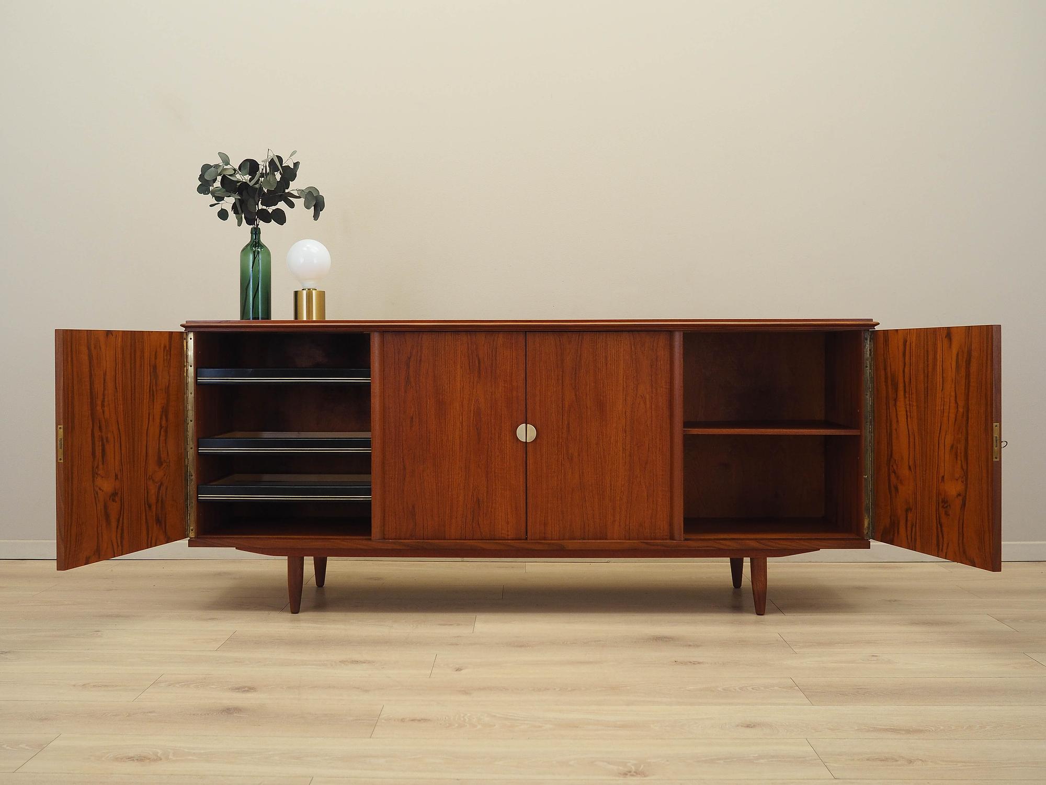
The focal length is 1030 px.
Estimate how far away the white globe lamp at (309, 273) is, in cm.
304.2
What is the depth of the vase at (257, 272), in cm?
294.5
